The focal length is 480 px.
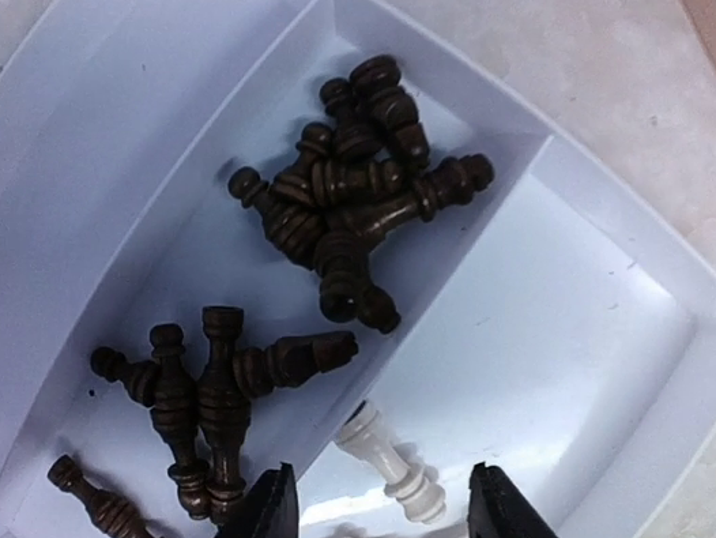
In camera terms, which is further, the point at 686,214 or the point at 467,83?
the point at 686,214

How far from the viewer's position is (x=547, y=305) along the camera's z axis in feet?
0.514

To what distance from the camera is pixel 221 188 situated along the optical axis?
0.159 metres

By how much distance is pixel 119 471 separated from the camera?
159mm

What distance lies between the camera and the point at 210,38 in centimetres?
16.1

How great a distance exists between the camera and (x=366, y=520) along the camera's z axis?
0.157 meters

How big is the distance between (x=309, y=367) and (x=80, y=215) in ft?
0.341

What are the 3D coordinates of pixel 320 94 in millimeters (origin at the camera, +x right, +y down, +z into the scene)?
(-13, -58, 153)

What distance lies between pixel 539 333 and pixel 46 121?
206 mm

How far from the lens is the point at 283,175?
0.478 feet

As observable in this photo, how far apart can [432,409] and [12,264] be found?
0.565 ft

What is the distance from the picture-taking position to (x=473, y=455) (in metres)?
0.157

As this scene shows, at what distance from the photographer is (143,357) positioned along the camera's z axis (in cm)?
15.9

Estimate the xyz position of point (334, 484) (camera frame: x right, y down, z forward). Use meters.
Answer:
(-0.009, 0.075, 0.157)

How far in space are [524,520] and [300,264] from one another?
9.9 centimetres

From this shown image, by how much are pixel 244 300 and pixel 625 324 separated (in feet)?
0.446

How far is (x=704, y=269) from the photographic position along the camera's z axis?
0.127m

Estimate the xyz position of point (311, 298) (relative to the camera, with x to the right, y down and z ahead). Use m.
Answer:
(-0.015, 0.010, 0.158)

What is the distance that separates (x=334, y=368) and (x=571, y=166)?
0.311 feet

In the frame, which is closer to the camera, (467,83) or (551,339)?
(467,83)

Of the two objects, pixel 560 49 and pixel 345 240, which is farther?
pixel 560 49
